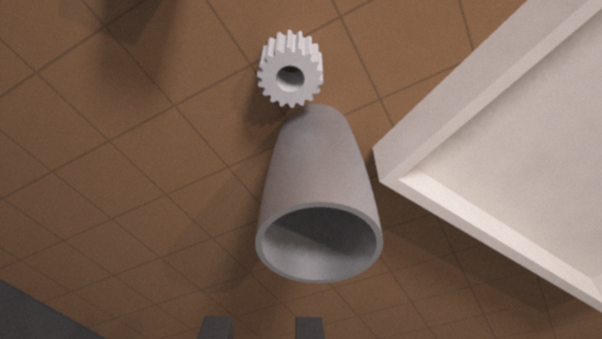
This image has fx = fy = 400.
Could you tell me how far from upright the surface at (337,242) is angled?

2°.

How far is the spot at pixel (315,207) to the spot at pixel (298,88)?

0.065 meters.

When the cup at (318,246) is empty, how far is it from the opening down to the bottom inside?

0.074 meters.

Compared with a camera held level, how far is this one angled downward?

49°.

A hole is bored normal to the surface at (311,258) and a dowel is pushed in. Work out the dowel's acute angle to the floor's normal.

88°.

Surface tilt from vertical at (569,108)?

90°.

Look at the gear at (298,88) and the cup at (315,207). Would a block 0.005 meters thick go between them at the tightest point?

Yes.

